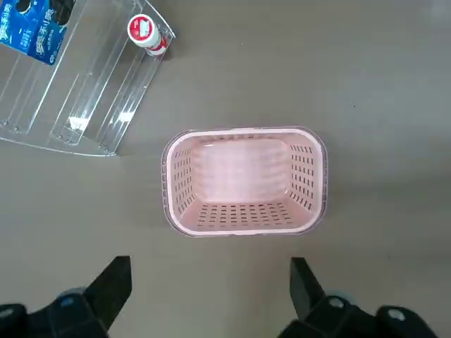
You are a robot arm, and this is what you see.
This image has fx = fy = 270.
Tell me how wide the empty pink basket near column 244, row 181 is. Measure in mm.
199 mm.
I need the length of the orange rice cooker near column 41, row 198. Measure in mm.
Not visible.
